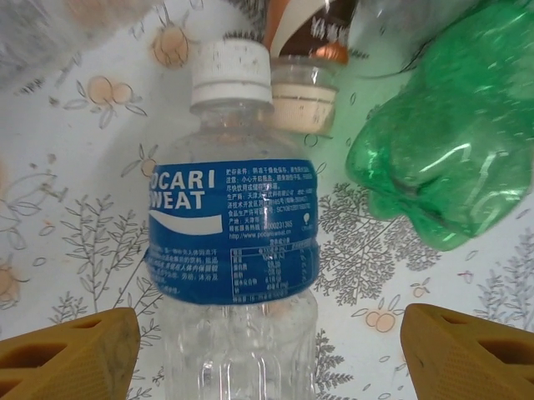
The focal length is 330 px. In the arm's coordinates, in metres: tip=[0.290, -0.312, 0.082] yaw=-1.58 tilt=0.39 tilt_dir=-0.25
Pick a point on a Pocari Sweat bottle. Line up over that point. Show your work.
Pocari Sweat bottle: pixel (232, 256)
Spot straight below the gripper: (266, 307)
Error right in the image ≈ -0.010 m
Error up in the image ≈ 0.017 m
Image right, in the arm's axes = (cos(yaw), sin(yaw)) = (cos(-1.58), sin(-1.58)) = (-0.009, -1.000)
Image up, in the arm's axes = (-sin(yaw), cos(yaw)) = (1.000, -0.009)
Move = error right × image right + error up × image up = -0.010 × (-0.009, -1.000) + 0.017 × (1.000, -0.009) = (0.017, 0.010) m
Target = tip + move = (0.290, -0.312) + (0.017, 0.010) = (0.307, -0.302) m
Length of the move = √(0.017² + 0.010²) = 0.01972 m
Lined up to begin with (within 0.02 m)? 0.01972 < 0.02, so yes
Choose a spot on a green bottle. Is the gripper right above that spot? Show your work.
Green bottle: pixel (442, 157)
Spot straight below the gripper: (266, 307)
Error right in the image ≈ 0.060 m
Error up in the image ≈ 0.047 m
Image right, in the arm's axes = (cos(yaw), sin(yaw)) = (cos(-1.58), sin(-1.58)) = (-0.009, -1.000)
Image up, in the arm's axes = (-sin(yaw), cos(yaw)) = (1.000, -0.009)
Move = error right × image right + error up × image up = 0.060 × (-0.009, -1.000) + 0.047 × (1.000, -0.009) = (0.046, -0.060) m
Target = tip + move = (0.290, -0.312) + (0.046, -0.060) = (0.336, -0.372) m
Length of the move = √(0.046² + (-0.060)²) = 0.076 m
Lined up (within 0.02 m)? 0.076 ≥ 0.02, so no
